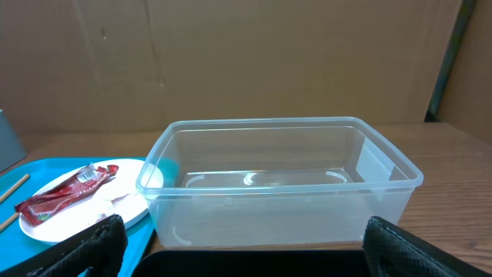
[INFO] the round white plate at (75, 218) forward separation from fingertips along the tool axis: 19.3 centimeters.
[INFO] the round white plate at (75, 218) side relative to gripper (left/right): Left.
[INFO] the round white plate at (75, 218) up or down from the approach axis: Down.
